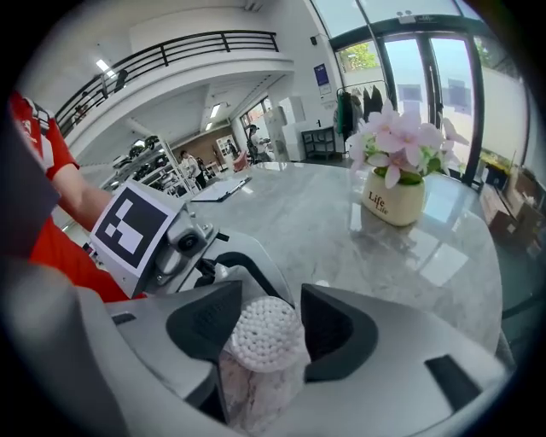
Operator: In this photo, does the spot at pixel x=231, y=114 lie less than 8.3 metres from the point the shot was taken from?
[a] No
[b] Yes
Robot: b
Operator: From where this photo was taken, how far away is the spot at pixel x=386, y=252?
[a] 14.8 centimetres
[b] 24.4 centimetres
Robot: a
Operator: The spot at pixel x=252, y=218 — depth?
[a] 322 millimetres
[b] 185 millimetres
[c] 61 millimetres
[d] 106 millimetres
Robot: a
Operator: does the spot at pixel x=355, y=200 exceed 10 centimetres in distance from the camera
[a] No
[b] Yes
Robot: b
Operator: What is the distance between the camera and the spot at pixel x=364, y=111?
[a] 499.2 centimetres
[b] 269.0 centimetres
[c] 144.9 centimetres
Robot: c
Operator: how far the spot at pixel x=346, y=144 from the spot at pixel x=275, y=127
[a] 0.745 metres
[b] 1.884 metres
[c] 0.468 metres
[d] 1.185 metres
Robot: b
